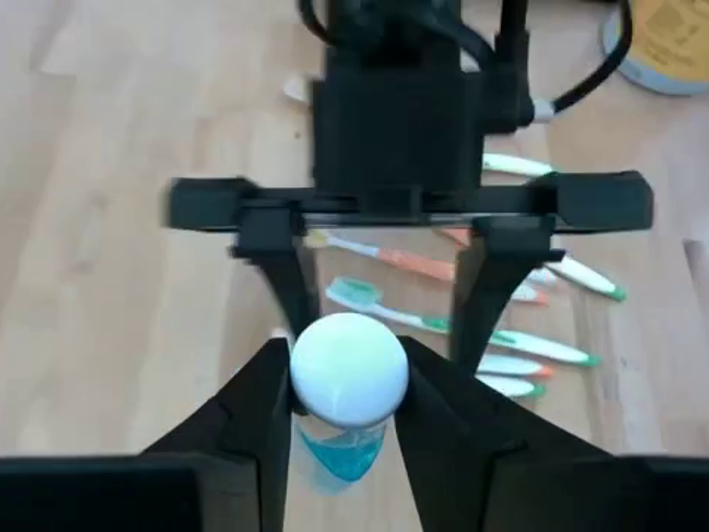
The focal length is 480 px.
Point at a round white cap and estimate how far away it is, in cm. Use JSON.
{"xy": [346, 359], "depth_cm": 8.9}
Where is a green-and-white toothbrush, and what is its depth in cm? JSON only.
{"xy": [353, 293], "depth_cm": 30.9}
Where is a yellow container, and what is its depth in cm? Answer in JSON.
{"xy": [694, 34], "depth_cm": 35.9}
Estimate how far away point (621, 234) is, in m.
0.351
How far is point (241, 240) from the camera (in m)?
0.186
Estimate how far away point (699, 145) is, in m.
0.388
